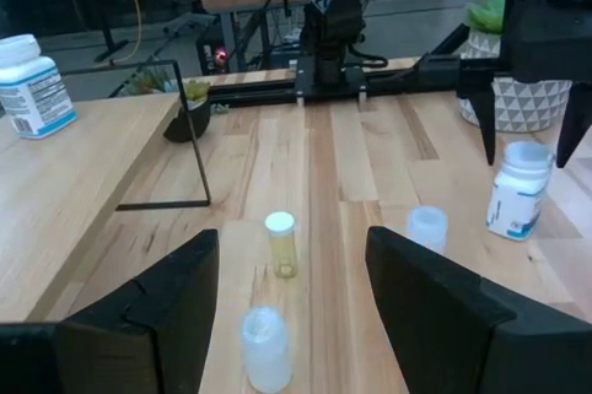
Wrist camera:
The answer for where the white medicine bottle at (26, 81) is vertically in the image relative to the small yellow bottle at (280, 221) is up.
Answer: to be horizontally centred in the photo, the white medicine bottle at (26, 81) moves right.
direction to move the white medicine bottle at (26, 81) to reach the small yellow bottle at (280, 221), left or right: right
